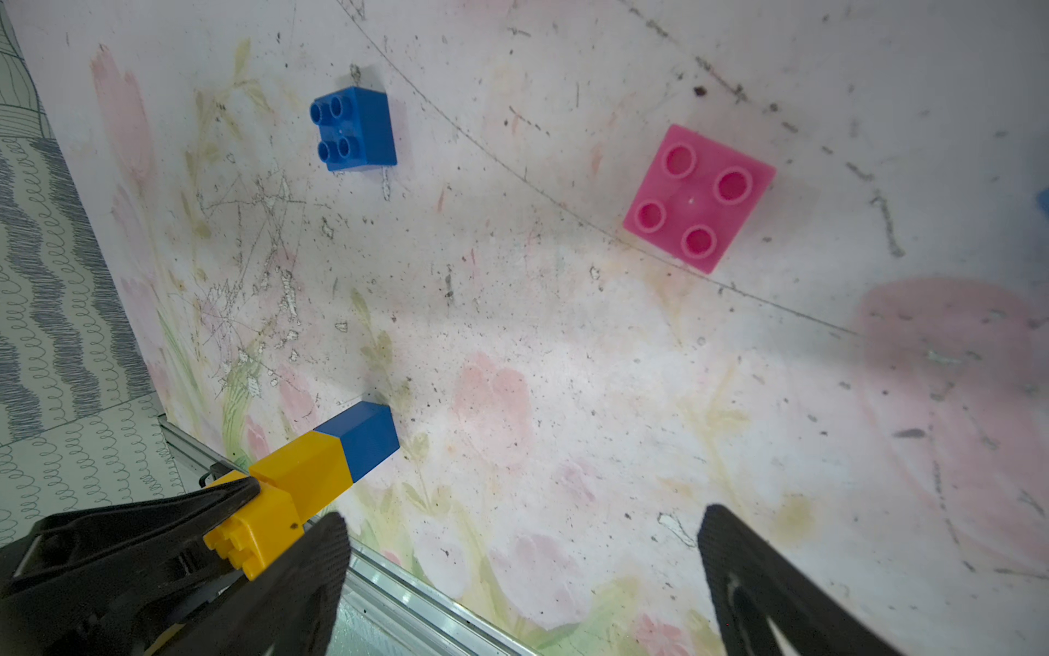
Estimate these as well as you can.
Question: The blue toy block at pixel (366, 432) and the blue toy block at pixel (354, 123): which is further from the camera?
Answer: That's the blue toy block at pixel (366, 432).

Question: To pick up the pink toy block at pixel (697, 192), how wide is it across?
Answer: Something like 1.2 inches.

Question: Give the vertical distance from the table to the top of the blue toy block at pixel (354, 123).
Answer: Its top is 1.0 inches up.

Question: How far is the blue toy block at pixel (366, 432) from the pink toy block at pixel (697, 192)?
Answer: Estimated: 9.0 inches.

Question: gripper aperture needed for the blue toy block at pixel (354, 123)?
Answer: About 1.5 inches across.

